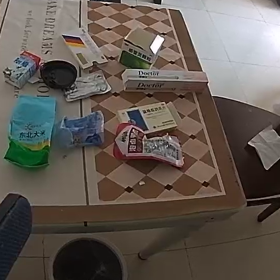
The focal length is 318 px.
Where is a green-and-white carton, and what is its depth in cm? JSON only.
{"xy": [141, 47], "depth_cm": 71.6}
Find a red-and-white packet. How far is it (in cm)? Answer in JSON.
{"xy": [148, 147], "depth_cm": 59.8}
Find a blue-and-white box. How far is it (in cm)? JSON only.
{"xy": [151, 116], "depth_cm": 66.9}
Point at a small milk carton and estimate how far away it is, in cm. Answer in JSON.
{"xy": [22, 67], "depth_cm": 64.1}
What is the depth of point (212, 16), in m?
2.465
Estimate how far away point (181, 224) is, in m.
0.602
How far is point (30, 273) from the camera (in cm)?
102.3
